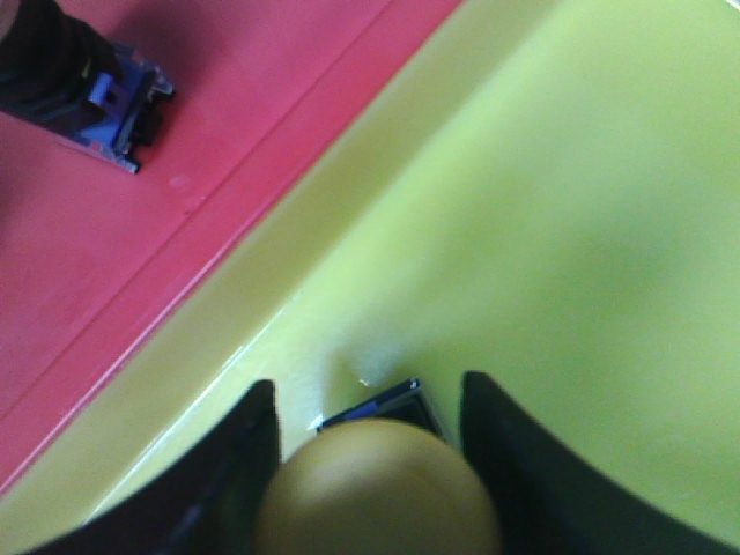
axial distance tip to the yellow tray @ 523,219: 0.06 metres
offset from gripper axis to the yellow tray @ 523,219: Right: 0.04 metres / up: 0.02 metres
